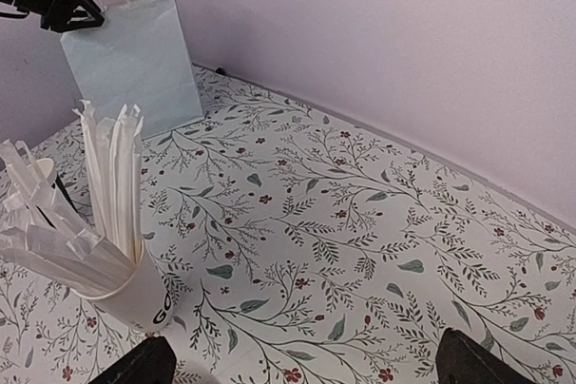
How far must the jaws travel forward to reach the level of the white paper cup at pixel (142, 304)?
0.135 m
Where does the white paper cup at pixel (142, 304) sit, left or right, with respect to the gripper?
left
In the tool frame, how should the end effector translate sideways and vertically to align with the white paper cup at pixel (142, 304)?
left: 0.148 m, down: 0.123 m
